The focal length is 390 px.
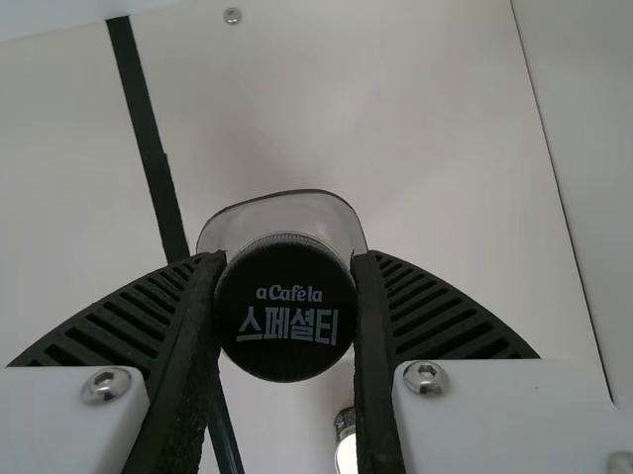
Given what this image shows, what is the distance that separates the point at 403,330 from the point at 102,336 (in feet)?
0.205

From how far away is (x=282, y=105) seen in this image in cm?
30.8

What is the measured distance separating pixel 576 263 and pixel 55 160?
1.390 feet

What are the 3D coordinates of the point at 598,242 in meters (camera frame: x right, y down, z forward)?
(0.213, 0.004, 0.290)

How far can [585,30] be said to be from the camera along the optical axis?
25.5 centimetres

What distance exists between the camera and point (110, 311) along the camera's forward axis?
0.281 ft

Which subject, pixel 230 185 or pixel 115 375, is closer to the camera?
pixel 115 375

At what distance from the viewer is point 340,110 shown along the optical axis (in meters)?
0.309

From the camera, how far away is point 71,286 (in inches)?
11.86

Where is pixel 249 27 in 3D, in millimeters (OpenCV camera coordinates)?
(-54, -167, 308)

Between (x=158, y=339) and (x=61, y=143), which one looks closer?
(x=158, y=339)

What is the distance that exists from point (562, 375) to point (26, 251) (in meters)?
0.357

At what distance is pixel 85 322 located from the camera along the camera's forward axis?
81 mm

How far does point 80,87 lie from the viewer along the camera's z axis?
0.995 feet

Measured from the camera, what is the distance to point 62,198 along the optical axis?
0.302 meters

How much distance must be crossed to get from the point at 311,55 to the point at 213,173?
12.2 centimetres

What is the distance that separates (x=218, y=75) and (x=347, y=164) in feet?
0.407

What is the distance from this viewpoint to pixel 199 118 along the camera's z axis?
0.306m

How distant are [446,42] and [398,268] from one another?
0.904 feet

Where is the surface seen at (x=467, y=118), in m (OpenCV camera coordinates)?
(0.121, -0.096, 0.312)
